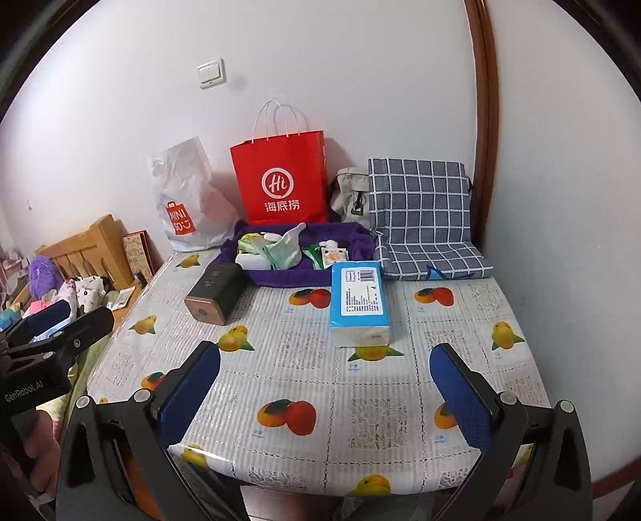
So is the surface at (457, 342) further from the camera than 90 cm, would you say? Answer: no
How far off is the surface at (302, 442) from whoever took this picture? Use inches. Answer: 10.5
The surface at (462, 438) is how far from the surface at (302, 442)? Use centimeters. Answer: 21.6
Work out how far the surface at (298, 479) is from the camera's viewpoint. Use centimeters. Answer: 22.7
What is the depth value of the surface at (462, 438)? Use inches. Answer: 9.4
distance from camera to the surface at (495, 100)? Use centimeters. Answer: 44.7
